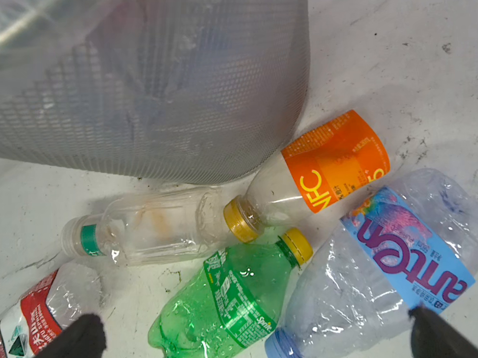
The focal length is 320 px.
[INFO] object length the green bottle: 0.150 meters.
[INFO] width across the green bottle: 0.078 meters.
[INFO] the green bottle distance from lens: 0.260 meters.
